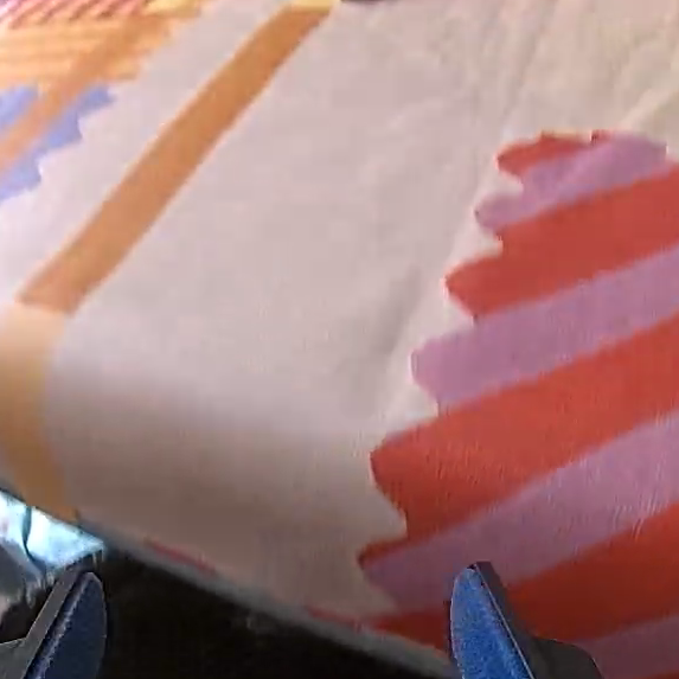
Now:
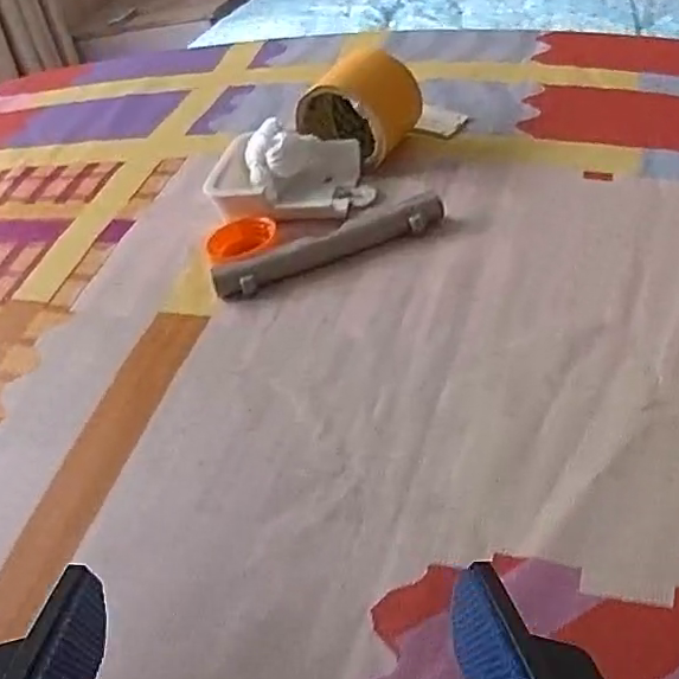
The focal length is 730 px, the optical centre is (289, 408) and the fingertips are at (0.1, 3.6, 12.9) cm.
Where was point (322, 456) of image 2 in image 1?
[443, 76]
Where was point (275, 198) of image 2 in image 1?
out of view
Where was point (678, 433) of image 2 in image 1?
out of view
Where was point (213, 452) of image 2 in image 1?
[347, 76]
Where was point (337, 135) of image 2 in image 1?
out of view
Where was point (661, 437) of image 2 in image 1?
out of view
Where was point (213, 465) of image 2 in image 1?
[347, 83]
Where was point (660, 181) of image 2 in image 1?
out of view
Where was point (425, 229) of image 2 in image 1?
out of view
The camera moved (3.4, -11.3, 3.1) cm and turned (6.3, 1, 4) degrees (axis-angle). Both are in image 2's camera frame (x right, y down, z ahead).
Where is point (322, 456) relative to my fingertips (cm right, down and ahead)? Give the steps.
Match in image 1: (443, 76)
Lens distortion: too large to triangulate
Depth ~ 22.6 cm
Right of the camera = (x - centre x) * depth / focal length = (322 - 289) * 22.6 / 730 = 1.0 cm
Down from the camera = (y - centre y) * depth / focal length = (456 - 408) * 22.6 / 730 = 1.5 cm
From the fingertips = (right, down, depth) - fingertips = (1.0, 1.5, 22.6) - (0.1, 3.6, 12.9) = (0.9, -2.1, 9.7) cm
If I closed now, would that point be between the fingertips? no
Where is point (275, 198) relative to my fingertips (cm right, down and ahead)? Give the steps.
Match in image 1: out of view, so can't triangulate
Depth ~ 29.9 cm
Right of the camera ~ -0.6 cm
Down from the camera ~ -8.9 cm
From the fingertips = (right, down, depth) - fingertips = (-0.6, -8.9, 29.9) - (0.1, 3.6, 12.9) = (-0.7, -12.5, 17.0) cm
If I closed now, would that point be between the fingertips? no
